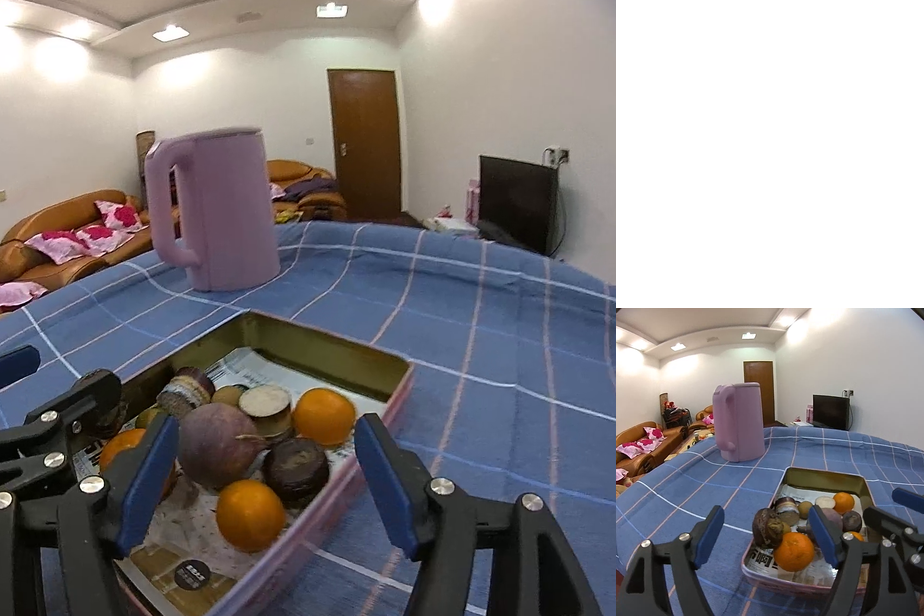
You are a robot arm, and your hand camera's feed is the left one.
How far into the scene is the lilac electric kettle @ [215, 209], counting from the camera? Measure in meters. Roughly 0.392 m.
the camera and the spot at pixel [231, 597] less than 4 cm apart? no
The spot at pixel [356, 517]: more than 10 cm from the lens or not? yes
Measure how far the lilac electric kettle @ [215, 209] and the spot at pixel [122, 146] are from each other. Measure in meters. Estimated: 4.232 m.
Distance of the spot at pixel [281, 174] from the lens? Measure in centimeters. Estimated at 371.6 cm.
